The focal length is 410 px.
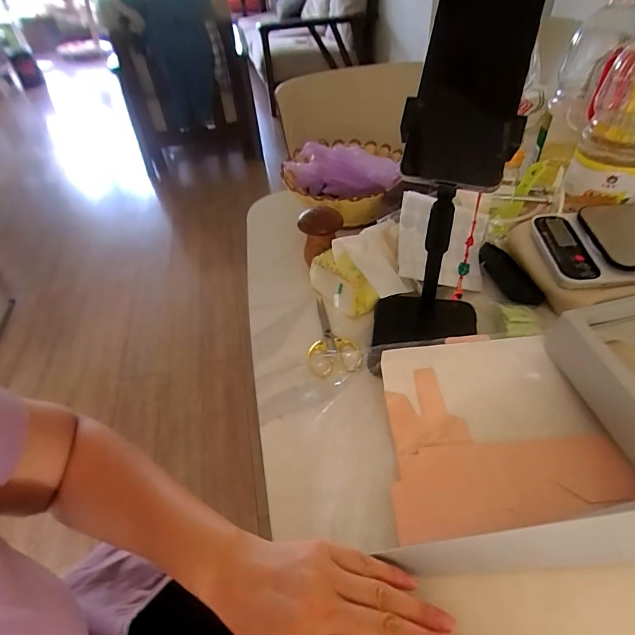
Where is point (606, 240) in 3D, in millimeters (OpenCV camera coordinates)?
(426, -111, 601)

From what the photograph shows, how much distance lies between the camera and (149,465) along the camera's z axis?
1.224ft

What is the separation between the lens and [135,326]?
1.788 m

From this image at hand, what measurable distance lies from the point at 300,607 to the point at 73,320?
6.728 ft

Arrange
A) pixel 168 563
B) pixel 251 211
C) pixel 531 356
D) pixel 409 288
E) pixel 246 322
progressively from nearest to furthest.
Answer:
pixel 168 563 → pixel 531 356 → pixel 409 288 → pixel 251 211 → pixel 246 322

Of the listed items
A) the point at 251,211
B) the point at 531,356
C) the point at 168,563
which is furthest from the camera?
the point at 251,211

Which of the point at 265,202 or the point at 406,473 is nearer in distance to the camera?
the point at 406,473

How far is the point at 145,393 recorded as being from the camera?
58.63 inches

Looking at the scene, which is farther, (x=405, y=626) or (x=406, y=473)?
(x=406, y=473)

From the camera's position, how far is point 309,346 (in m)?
0.500

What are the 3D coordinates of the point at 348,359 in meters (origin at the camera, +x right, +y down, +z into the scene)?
(0.034, 0.048, 0.449)

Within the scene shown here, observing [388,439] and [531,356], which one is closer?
[388,439]

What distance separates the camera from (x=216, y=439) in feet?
4.205

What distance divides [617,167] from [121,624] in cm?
78.2

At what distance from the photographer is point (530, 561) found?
0.271m

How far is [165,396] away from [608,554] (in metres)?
1.428

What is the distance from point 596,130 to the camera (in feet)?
1.832

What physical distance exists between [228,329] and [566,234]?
1255mm

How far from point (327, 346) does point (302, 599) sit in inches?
11.01

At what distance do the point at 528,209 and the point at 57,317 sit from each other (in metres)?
2.065

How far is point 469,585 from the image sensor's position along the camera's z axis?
11.11 inches

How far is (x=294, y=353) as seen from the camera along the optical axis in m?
0.491

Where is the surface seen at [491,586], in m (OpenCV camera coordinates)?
(0.125, 0.194, 0.278)
